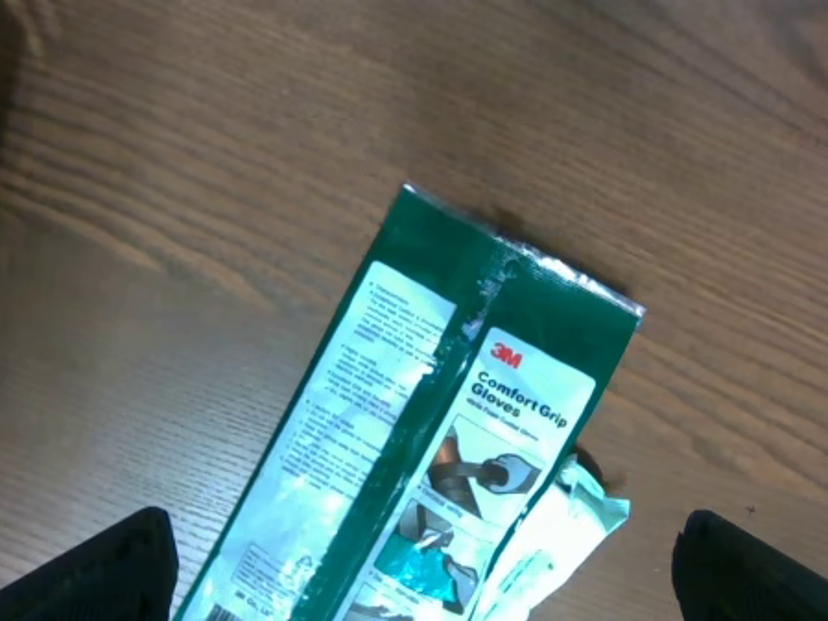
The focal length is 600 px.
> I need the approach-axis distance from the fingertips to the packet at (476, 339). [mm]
196 millimetres more.
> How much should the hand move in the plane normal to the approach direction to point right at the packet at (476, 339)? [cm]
You'd move 2.8 centimetres to the right and 6.3 centimetres down.
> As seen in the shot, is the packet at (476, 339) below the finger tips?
No.
